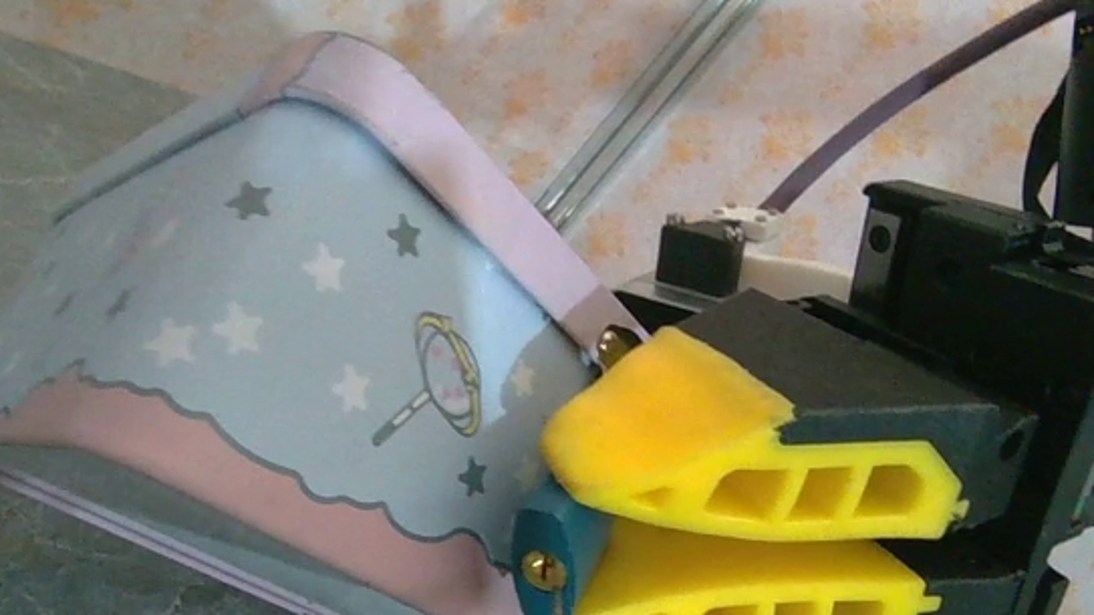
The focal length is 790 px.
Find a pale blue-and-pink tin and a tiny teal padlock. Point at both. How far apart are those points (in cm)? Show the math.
Pale blue-and-pink tin: at (256, 333), depth: about 11.2 cm
Tiny teal padlock: at (563, 539), depth: about 12.3 cm
Gap in the image plane: about 5.4 cm
Depth gap = 12.3 - 11.2 = 1.1 cm
Total distance = sqrt(gap in the image plane^2 + depth gap^2) = sqrt(5.4^2 + 1.1^2) = 5.5 cm
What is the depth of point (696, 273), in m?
0.204
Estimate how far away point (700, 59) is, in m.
0.745
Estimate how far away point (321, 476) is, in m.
0.115
